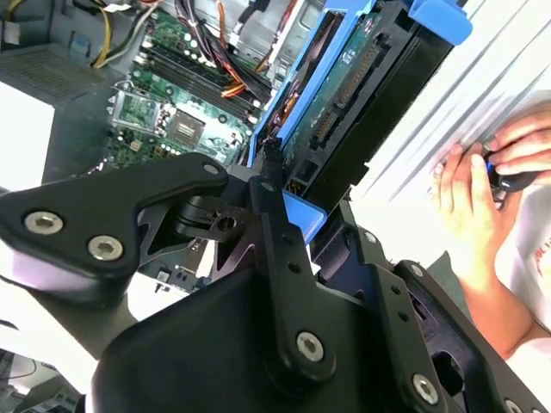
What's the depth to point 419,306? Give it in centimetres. 10.6 centimetres
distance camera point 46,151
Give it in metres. 0.334 metres
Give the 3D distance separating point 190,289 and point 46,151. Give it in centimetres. 21.2 centimetres
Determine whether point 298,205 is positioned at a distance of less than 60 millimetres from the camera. No
